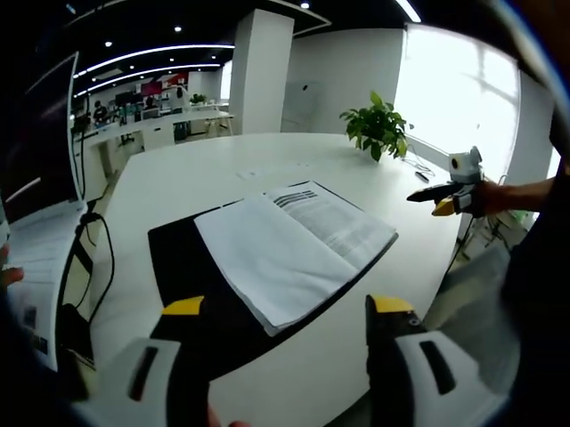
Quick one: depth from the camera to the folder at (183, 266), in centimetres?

The depth is 27.2 cm.

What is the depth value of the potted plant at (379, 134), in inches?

Close to 31.7 in.

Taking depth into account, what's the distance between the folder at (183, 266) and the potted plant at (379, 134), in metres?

It's about 0.966 m.

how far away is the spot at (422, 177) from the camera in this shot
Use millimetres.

The camera is 862 mm from the spot at (422, 177).

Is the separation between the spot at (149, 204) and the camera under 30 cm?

no

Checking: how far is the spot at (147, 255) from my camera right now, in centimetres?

Maybe 27.2 cm.

